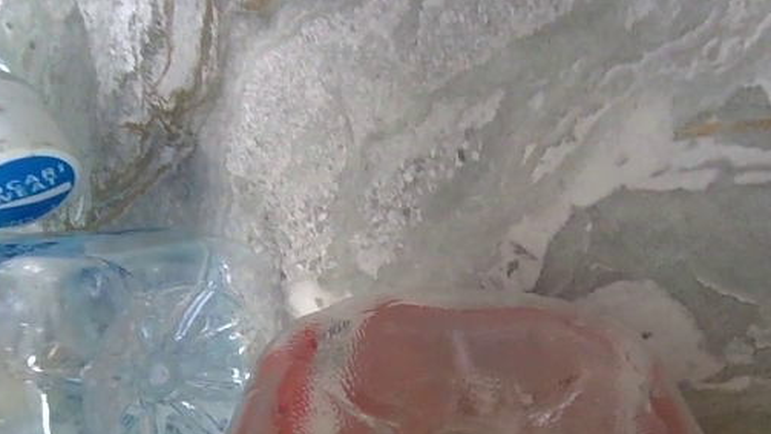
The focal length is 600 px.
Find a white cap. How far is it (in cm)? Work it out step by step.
Location: (20, 169)
Edges: (24, 83), (24, 224)
Span in pixels = 224 - 83 = 141 px
Physical span ≈ 3.3 cm
Depth = focal length × physical span / span in pixels = 600 × 3.3 / 141 = 14.0 cm
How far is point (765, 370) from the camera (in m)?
0.093
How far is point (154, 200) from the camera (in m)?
0.159
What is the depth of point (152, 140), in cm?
15.4
